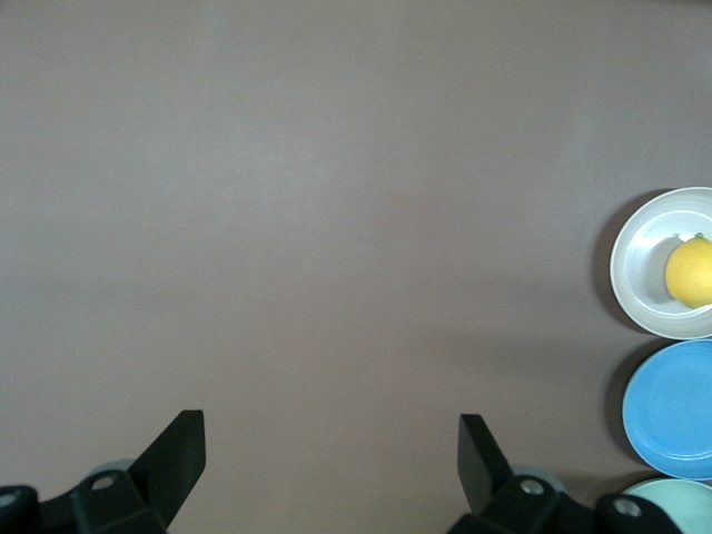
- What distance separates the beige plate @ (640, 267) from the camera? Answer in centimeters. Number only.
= 57.4
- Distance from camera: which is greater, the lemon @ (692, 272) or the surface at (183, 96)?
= surface at (183, 96)
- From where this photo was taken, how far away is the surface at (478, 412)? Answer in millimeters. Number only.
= 621
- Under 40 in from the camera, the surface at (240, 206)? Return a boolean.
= True
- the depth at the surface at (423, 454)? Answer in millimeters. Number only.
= 634
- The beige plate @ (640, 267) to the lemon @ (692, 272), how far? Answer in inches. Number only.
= 2.4
